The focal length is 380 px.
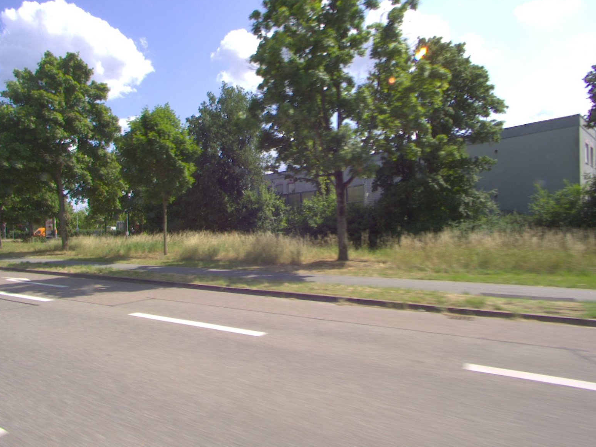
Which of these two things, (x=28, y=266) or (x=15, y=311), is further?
(x=28, y=266)

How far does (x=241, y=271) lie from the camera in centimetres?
1431

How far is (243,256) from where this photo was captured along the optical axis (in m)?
17.9

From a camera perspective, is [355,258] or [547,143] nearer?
[355,258]

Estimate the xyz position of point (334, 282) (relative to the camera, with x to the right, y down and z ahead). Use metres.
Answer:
(1.04, 1.68, 11.12)

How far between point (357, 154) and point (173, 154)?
10201 millimetres

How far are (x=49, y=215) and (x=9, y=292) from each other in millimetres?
44728

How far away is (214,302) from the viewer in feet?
28.8

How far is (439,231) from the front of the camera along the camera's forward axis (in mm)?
23284

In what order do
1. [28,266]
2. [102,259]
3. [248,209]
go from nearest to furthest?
[28,266] < [102,259] < [248,209]

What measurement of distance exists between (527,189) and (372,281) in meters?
26.1

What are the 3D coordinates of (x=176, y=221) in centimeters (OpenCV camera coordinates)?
(-1309, -18, 3989)

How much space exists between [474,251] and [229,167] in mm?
33555

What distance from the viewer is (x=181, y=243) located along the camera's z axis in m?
23.0

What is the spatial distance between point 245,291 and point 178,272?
507cm

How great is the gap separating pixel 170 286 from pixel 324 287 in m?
4.87

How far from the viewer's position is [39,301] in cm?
858

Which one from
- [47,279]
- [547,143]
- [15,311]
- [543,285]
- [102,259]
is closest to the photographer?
[15,311]

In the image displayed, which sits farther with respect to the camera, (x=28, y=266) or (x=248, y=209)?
(x=248, y=209)

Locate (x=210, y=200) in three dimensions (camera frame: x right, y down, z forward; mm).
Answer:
(-9267, -2391, 39373)

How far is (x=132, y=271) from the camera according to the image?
1430cm

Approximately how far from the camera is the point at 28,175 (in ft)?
78.6

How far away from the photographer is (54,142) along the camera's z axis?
22024mm
